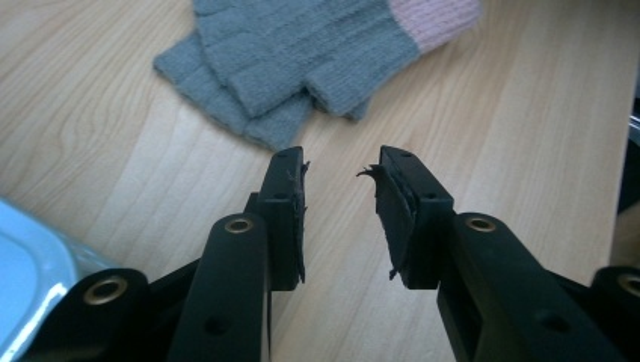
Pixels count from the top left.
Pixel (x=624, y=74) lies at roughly 8.8 inches from the camera.
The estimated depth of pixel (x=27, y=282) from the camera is 5.5 inches.
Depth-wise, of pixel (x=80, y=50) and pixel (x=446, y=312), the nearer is pixel (x=446, y=312).
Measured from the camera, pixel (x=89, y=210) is 6.1 inches away.
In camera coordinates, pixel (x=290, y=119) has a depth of 6.9 inches.
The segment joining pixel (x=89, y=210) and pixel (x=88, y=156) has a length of 1.2 inches.
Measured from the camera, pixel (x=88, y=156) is 6.5 inches away.
